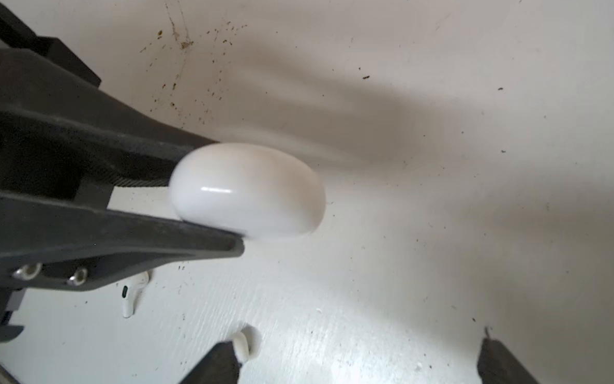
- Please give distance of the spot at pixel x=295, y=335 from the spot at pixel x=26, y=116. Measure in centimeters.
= 15.3
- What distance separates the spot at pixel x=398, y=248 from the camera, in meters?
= 0.184
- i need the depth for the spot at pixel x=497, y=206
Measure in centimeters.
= 16.3
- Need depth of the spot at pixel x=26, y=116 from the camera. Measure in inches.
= 4.5
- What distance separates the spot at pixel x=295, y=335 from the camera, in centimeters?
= 20.5
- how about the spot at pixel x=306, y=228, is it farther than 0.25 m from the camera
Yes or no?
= no
